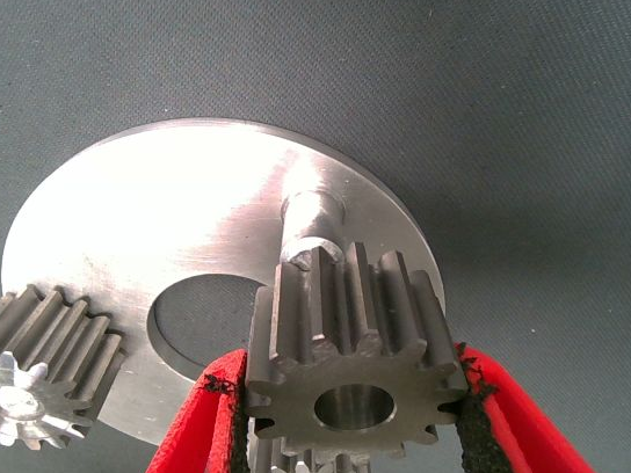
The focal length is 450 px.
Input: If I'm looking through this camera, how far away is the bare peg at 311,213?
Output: 10.5 centimeters
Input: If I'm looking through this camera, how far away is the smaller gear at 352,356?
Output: 7.3 centimeters
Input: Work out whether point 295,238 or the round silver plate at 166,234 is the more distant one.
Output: the round silver plate at 166,234
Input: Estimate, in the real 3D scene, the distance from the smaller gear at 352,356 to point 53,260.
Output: 9.7 centimeters
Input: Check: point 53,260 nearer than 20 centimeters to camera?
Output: yep
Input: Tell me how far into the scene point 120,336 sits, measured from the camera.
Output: 13.8 centimeters
